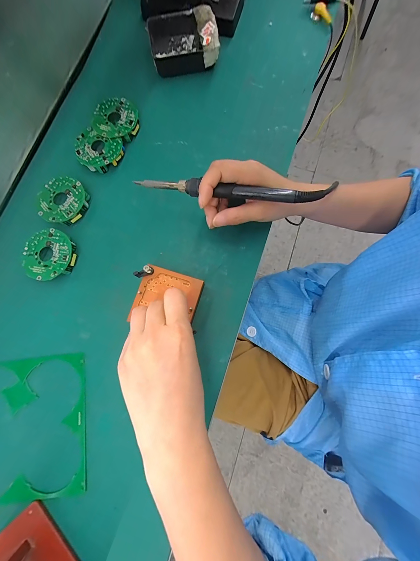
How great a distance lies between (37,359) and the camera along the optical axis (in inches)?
10.29

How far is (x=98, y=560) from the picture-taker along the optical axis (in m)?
0.225

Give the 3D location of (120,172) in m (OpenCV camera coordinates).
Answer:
(-0.126, -0.152, 0.307)

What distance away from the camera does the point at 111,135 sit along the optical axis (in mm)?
299

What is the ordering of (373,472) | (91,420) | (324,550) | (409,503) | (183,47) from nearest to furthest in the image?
(409,503), (373,472), (91,420), (183,47), (324,550)

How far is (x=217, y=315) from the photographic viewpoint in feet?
0.883

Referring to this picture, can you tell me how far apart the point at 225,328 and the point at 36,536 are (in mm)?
289

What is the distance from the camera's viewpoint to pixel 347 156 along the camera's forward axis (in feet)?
3.382

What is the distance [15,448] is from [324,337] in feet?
1.295

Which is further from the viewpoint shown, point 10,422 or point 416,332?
point 10,422

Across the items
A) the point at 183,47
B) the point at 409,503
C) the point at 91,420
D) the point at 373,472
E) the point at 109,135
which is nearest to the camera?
the point at 409,503

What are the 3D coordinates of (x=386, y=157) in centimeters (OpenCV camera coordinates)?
(85.6, -59.4, 106.0)

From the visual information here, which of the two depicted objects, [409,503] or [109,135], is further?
[109,135]

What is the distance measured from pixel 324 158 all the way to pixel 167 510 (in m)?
1.252

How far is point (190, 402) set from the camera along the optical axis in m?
0.165

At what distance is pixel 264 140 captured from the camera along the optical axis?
0.327 metres

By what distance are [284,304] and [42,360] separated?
379mm

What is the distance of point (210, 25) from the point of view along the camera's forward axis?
0.305 m

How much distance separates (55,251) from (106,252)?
59 millimetres

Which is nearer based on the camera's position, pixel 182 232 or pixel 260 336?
pixel 182 232

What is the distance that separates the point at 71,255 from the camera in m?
0.274

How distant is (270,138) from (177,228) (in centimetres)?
19.5

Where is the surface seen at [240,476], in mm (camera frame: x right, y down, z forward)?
(123, 781, 871)
